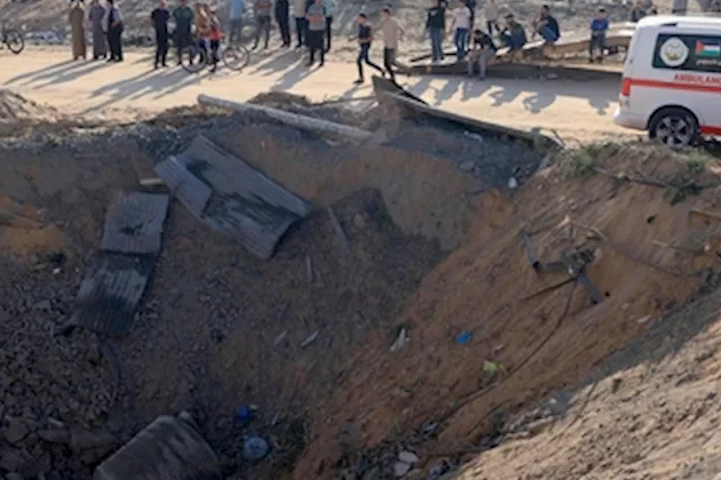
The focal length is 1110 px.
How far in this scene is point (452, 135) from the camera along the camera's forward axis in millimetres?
13495

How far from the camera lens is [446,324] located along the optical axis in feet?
38.4

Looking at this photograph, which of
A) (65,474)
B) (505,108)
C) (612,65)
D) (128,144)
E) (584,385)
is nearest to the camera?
(584,385)

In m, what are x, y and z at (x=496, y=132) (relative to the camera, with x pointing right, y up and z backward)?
(1.65, 1.32, -13.52)

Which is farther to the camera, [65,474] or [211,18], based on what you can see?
[211,18]

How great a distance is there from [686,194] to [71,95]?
12700 millimetres

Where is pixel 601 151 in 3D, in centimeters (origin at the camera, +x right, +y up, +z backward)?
(261, 97, -1206)

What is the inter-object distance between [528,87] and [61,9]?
1727 centimetres

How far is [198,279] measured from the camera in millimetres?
12989

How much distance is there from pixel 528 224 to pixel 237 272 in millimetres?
3456

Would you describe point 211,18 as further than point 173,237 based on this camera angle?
Yes

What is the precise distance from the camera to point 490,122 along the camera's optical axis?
13739 millimetres

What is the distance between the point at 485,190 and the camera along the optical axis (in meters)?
12.7

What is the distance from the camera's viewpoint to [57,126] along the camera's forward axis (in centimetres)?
1461

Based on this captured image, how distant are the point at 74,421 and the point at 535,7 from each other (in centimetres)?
2122

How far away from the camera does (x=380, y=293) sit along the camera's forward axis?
1252 cm

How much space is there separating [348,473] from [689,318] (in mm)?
3412

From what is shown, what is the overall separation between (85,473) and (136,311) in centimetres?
209

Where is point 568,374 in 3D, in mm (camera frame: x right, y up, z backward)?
(1881, -1217, -10125)

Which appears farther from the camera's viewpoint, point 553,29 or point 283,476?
point 553,29

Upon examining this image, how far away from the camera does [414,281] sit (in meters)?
12.5

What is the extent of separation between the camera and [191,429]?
11.4m

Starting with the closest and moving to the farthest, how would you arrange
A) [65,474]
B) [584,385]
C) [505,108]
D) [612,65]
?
[584,385] → [65,474] → [505,108] → [612,65]
